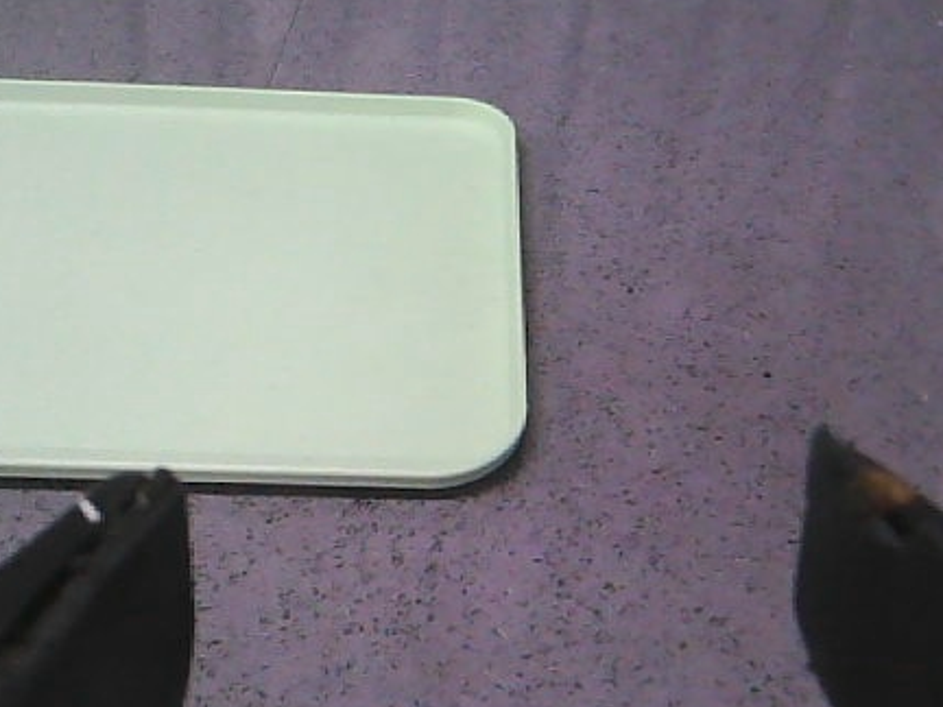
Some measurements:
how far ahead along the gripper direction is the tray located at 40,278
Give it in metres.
0.319 m
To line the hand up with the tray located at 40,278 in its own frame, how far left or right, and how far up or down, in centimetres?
left 18.3 cm, down 9.9 cm
